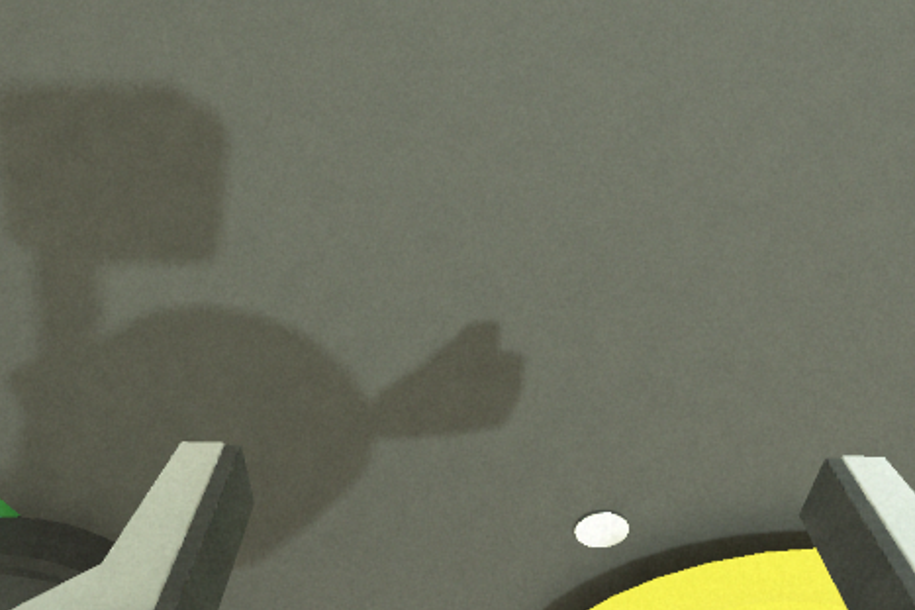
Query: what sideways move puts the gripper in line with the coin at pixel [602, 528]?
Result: 44 mm to the right
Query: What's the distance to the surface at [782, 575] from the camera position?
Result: Approx. 256 mm
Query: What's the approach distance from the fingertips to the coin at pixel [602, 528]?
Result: Approx. 107 mm
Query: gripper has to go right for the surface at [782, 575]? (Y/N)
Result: Y
